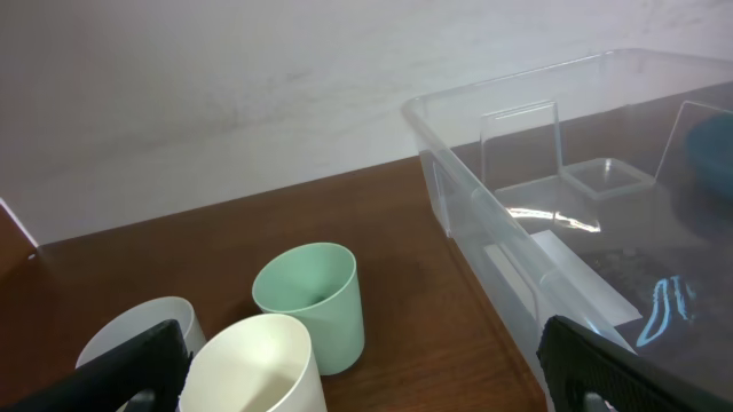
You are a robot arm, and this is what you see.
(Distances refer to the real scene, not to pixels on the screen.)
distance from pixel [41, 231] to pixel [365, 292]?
A straight line from pixel [41, 231] to pixel [365, 292] would be 61.3 centimeters long.
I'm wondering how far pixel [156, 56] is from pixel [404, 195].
The distance separating pixel [404, 195] and pixel [156, 56] is roughly 40.5 centimeters.
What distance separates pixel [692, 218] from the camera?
In this image, the depth of pixel [692, 218] is roughly 35.3 centimeters.
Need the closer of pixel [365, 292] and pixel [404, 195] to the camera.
Of pixel [365, 292] and pixel [404, 195], nearest the camera position is pixel [365, 292].
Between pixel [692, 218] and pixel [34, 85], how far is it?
Between pixel [34, 85] and pixel [692, 218], the distance is 82.6 centimeters.
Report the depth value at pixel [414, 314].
Pixel [414, 314] appears at a camera distance of 33.3 centimeters.
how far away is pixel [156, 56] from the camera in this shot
From the viewpoint of this photo, pixel [156, 56] is 52.5 centimeters away.
